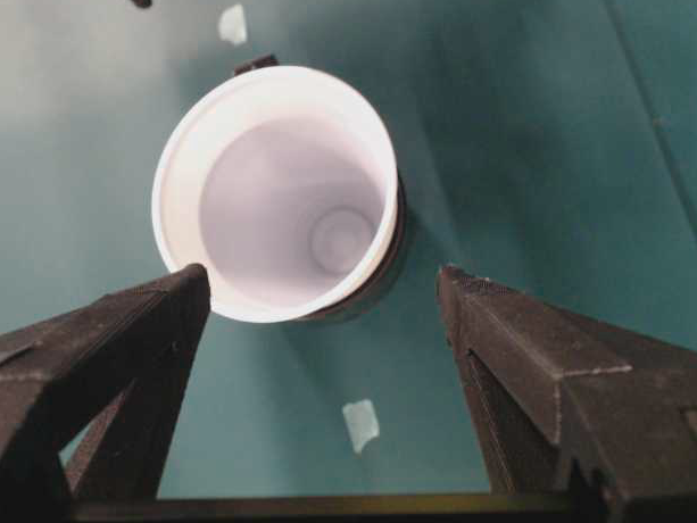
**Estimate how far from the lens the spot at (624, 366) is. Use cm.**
About 9 cm

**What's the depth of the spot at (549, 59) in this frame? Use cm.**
About 31 cm

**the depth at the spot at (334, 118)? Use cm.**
About 24 cm

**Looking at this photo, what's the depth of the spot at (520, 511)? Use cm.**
About 7 cm

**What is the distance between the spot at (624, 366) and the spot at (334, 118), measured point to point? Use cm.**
About 17 cm

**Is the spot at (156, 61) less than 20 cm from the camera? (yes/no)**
No

